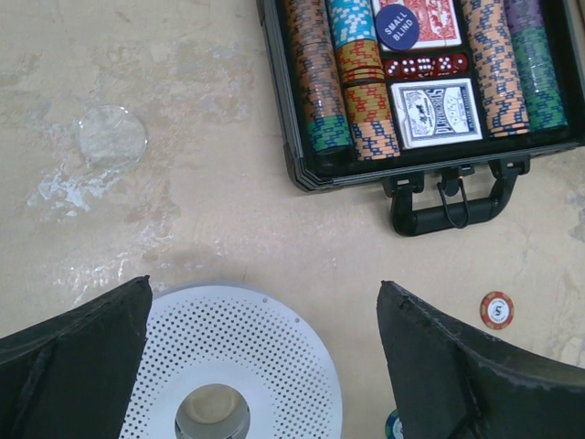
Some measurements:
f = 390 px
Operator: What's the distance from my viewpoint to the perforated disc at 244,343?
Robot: 292 millimetres.
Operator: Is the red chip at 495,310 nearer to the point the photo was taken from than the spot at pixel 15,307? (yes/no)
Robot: No.
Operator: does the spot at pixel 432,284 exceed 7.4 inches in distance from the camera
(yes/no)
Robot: Yes.
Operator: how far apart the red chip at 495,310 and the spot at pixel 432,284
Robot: 78 millimetres.
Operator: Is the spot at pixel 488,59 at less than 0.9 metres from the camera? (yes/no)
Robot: Yes.
